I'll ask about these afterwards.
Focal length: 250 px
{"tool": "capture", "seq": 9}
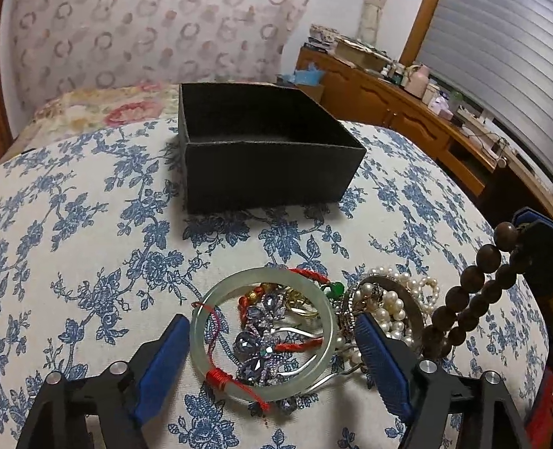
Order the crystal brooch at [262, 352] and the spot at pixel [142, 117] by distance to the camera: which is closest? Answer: the crystal brooch at [262, 352]
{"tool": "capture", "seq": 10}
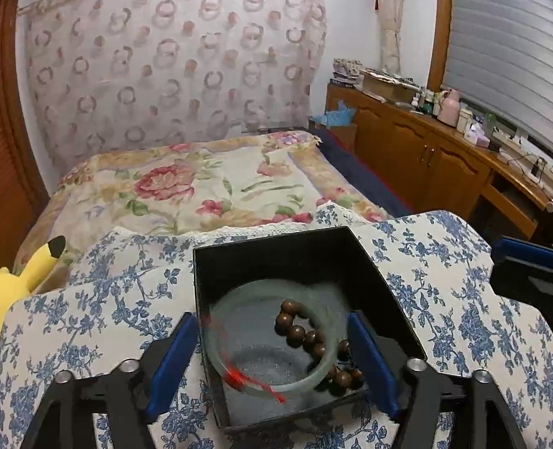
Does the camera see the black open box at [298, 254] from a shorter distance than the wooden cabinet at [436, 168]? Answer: yes
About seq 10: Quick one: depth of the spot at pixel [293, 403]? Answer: 13.9 centimetres
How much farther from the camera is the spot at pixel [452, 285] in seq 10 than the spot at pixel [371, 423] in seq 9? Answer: 13.5 centimetres
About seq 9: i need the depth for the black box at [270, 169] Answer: 15.9 centimetres
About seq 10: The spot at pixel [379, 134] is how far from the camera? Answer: 154.3 centimetres
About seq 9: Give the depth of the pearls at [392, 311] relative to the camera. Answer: 12.8 centimetres
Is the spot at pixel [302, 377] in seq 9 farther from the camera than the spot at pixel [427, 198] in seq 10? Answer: no
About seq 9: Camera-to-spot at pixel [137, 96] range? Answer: 94.9 centimetres
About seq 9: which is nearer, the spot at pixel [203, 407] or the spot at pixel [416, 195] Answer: the spot at pixel [203, 407]
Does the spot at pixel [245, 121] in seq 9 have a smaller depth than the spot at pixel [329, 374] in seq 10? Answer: no
